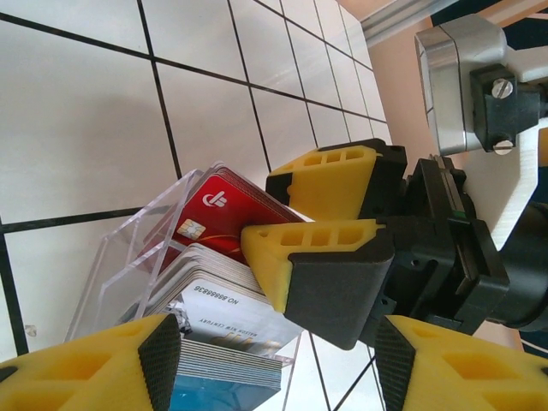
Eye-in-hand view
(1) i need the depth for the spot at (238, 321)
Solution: It's roughly 15.7 cm from the lens.
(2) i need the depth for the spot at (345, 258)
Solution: It's roughly 12.2 cm from the lens.
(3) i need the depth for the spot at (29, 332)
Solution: It's roughly 14.0 cm from the lens.
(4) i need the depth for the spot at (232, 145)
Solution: It's roughly 26.8 cm from the lens.
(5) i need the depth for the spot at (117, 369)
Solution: It's roughly 6.3 cm from the lens.
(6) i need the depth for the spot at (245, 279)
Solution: It's roughly 15.1 cm from the lens.
